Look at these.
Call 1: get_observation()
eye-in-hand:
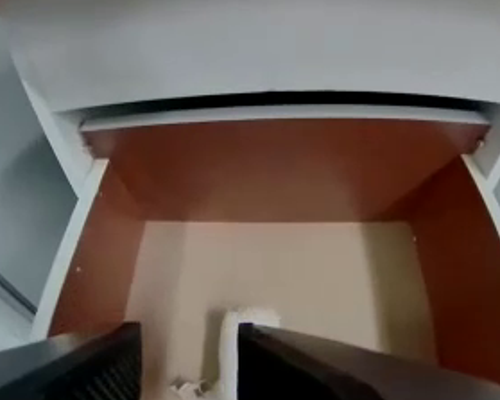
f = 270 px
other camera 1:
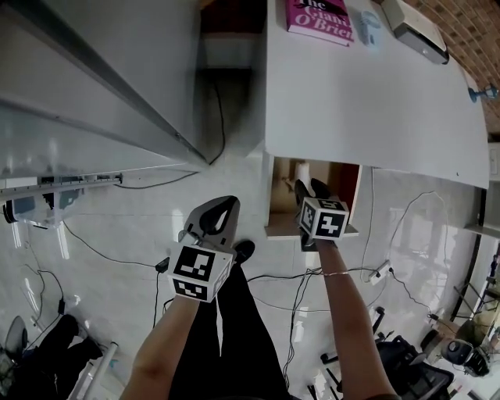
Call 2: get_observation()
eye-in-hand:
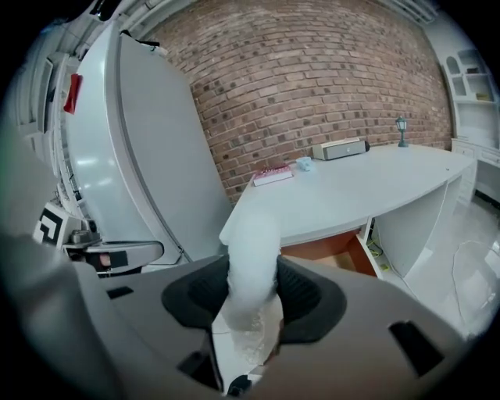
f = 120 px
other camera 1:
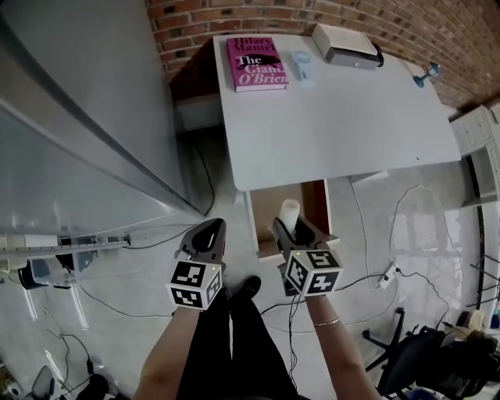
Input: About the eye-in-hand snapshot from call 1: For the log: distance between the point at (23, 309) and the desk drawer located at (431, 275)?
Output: Around 51.9 centimeters, point to point.
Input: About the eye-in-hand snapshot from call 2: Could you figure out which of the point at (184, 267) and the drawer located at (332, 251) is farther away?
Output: I'd go with the drawer located at (332, 251).
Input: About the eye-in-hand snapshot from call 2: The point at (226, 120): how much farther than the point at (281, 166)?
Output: 10.0 centimeters, approximately.
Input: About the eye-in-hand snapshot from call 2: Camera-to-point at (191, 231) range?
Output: Its depth is about 36.6 centimeters.
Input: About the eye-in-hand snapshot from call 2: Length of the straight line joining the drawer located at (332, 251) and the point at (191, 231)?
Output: ~46.4 centimeters
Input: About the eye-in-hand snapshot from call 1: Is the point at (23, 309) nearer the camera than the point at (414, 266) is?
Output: no
